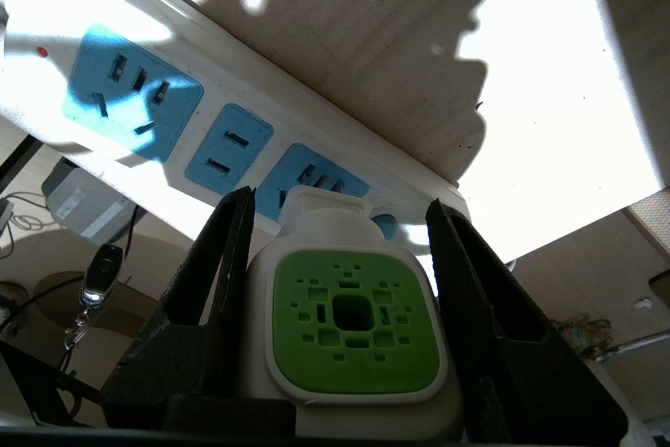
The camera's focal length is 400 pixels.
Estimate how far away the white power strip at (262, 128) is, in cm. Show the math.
True size: about 19.5 cm
Opposite edges: (6, 29), (466, 208)
Apparent size = sqrt((466 - 6)^2 + (208 - 29)^2) = 494 px
Distance = focal length * true size / apparent size = 400 * 19.5 / 494 = 15.8 cm
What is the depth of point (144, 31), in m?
0.140
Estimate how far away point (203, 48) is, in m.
0.143
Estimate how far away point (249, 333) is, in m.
0.079
